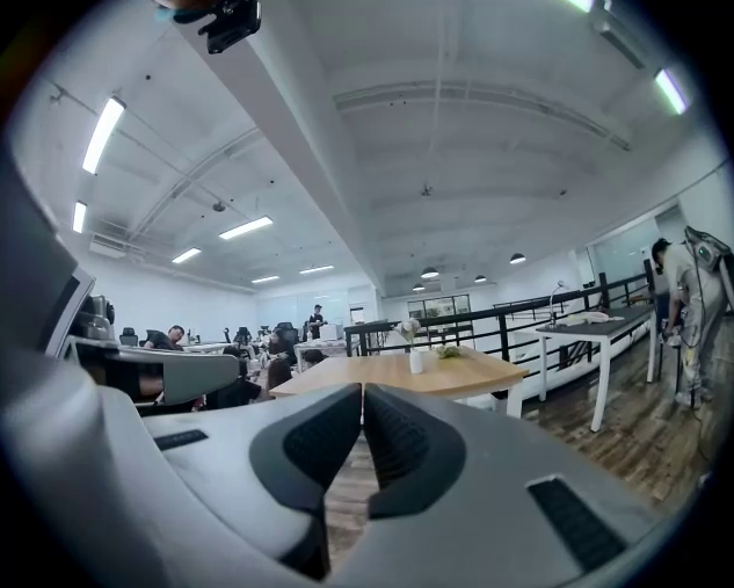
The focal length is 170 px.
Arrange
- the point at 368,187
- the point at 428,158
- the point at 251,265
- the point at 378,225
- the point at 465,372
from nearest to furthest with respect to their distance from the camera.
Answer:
the point at 465,372
the point at 428,158
the point at 368,187
the point at 378,225
the point at 251,265

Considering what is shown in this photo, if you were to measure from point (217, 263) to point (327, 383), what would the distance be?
661.5 centimetres

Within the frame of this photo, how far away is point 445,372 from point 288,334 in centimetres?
282.4

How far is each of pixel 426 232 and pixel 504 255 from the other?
3.568m

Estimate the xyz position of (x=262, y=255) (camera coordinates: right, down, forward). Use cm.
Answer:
(-358.1, -131.3, 541.6)

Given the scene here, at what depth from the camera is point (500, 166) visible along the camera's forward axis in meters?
2.489

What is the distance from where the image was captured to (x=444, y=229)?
4.909 meters

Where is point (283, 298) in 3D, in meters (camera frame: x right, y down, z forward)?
(-3.194, 0.180, 6.321)

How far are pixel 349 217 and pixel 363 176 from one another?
154.0 centimetres

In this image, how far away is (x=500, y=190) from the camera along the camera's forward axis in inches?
126.06

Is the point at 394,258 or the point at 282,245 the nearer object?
the point at 282,245

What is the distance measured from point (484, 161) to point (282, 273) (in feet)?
23.075

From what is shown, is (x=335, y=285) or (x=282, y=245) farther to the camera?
(x=335, y=285)

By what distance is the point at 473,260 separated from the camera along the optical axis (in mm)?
6121

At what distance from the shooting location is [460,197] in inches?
138.66

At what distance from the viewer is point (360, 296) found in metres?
6.158

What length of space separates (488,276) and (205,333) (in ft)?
33.585

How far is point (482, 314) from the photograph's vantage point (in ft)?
4.960

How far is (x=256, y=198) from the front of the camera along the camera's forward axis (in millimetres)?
2881

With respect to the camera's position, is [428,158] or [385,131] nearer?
[385,131]

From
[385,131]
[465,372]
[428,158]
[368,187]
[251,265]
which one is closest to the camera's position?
[465,372]

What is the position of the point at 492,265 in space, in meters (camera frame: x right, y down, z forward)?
(4.922, -1.134, 5.995)

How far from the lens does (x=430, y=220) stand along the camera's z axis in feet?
14.624
